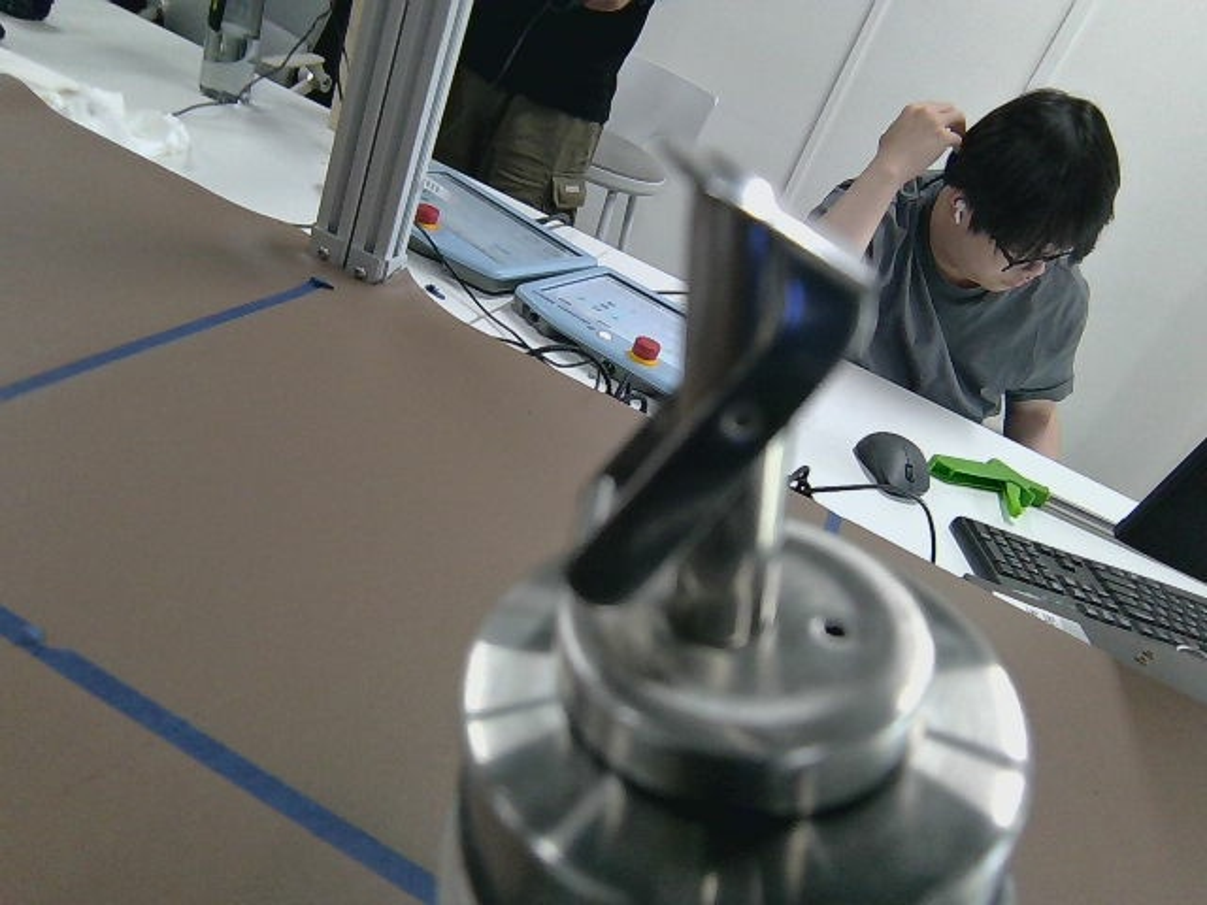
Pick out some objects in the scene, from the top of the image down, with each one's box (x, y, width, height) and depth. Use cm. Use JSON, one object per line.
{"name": "black computer mouse", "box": [854, 432, 76, 64], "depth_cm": 94.9}
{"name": "green grabber tool", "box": [928, 454, 185, 83], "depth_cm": 102.0}
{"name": "black computer keyboard", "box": [951, 517, 256, 132], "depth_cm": 87.0}

